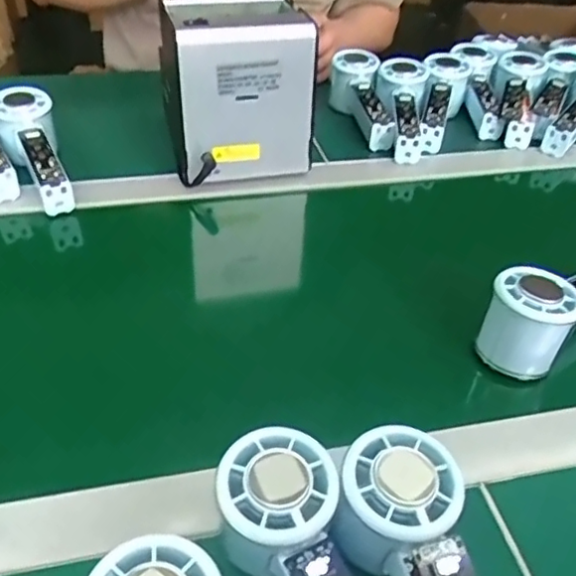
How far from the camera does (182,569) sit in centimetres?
25.5

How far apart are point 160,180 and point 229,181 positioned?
70 millimetres

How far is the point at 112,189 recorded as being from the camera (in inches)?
24.31

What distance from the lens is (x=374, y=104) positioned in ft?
2.19

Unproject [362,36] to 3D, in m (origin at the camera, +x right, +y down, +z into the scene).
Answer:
(0.120, -0.403, 0.987)

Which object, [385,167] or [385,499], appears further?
[385,167]

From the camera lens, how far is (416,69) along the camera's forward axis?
69.4 cm

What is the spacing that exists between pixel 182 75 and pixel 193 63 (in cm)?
1.5

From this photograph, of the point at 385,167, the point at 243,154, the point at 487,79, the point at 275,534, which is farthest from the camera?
the point at 487,79

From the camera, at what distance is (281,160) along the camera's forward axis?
599mm

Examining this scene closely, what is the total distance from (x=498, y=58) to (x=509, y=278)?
0.42 meters

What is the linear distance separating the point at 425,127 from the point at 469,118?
0.10 m

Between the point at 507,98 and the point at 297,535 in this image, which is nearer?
the point at 297,535

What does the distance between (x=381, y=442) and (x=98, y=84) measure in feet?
2.15

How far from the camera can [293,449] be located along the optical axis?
0.30 m

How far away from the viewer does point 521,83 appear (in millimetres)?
711

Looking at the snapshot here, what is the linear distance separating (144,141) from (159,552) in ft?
1.69

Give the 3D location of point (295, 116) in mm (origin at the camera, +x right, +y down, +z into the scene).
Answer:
(7, -161, 579)

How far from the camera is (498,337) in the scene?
1.350 ft

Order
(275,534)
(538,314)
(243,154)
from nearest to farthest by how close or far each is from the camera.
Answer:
(275,534) < (538,314) < (243,154)

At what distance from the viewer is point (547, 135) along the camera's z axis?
670 millimetres

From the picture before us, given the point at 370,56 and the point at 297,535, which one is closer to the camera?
the point at 297,535

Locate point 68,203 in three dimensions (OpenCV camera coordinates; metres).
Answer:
(-0.197, -0.076, 0.552)
